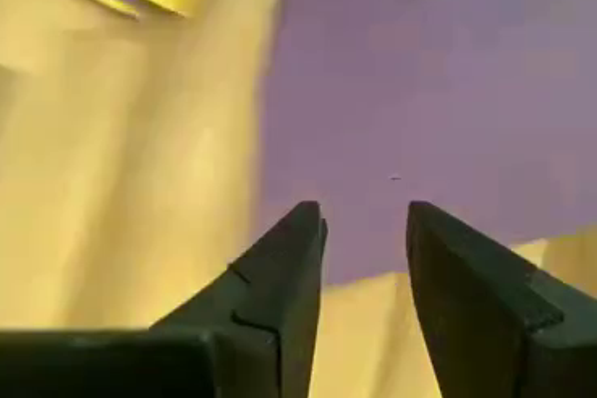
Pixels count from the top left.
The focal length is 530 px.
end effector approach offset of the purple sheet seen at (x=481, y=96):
23 centimetres
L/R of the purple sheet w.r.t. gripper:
right
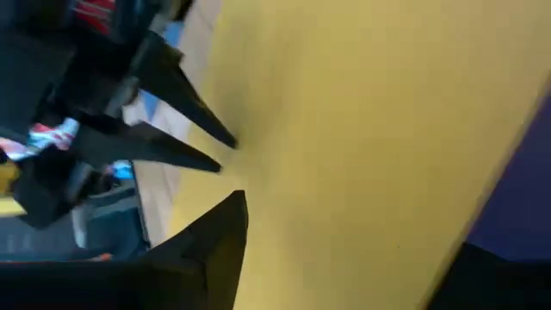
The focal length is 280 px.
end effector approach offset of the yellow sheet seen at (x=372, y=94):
2 centimetres
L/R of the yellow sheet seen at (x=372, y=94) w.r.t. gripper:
right
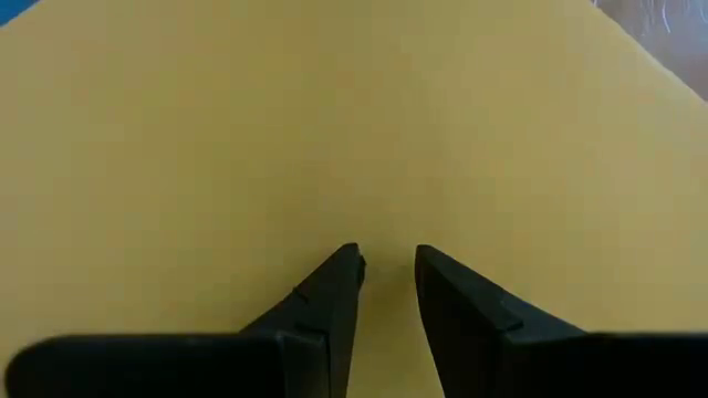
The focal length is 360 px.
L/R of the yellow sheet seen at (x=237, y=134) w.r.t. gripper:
left
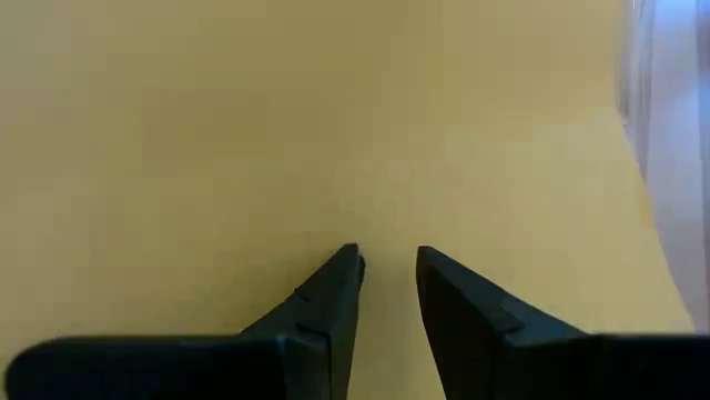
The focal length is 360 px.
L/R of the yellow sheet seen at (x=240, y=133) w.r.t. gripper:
left
